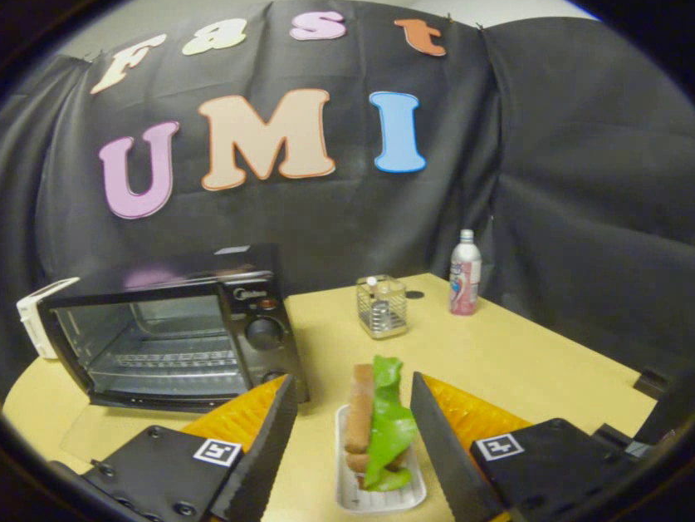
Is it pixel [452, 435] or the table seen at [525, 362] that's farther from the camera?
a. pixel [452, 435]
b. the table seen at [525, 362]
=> b
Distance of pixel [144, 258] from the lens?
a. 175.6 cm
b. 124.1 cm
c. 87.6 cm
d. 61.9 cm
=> d
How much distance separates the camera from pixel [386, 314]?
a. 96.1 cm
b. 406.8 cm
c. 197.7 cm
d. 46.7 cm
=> d
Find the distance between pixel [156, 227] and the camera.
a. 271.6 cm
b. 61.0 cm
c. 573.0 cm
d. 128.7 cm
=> b
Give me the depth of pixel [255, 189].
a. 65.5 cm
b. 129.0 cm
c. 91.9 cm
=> a
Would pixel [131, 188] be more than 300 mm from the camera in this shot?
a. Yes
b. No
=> a
